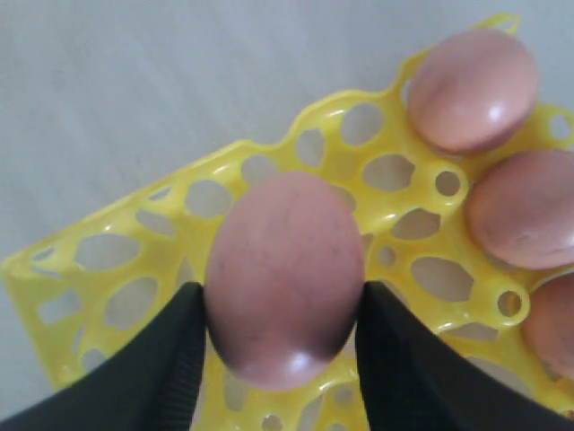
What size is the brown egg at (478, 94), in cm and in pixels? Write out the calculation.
Physical size: about 4.1 cm
Edges: (425, 59), (521, 123)
Size in the image = sqrt((521 - 425)^2 + (123 - 59)^2) = 115 px
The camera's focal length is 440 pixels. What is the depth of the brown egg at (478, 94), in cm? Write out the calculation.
Depth = focal length * physical size / size in the image = 440 * 4.1 / 115 = 15.7 cm
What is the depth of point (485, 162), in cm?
17.0
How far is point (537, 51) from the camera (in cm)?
21.7
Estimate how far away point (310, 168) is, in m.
0.209
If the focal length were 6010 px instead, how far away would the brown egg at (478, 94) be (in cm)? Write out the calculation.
Depth = focal length * physical size / size in the image = 6010 * 4.1 / 115 = 214.3 cm
